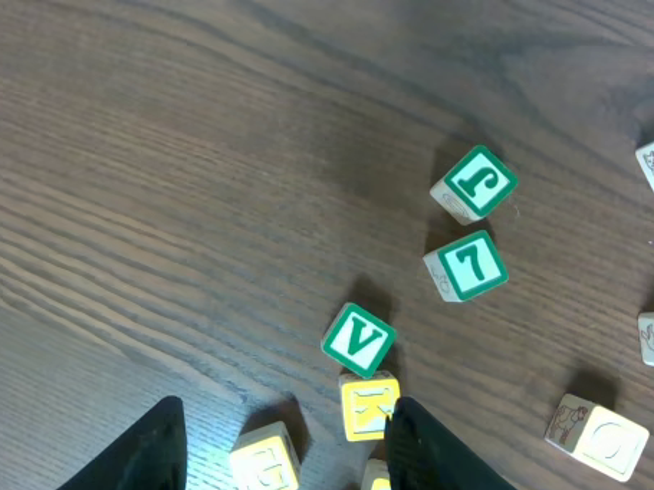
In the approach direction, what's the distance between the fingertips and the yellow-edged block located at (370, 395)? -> about 11.8 cm
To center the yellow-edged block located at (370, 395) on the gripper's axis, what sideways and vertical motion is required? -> right: 4.7 cm, down: 10.0 cm
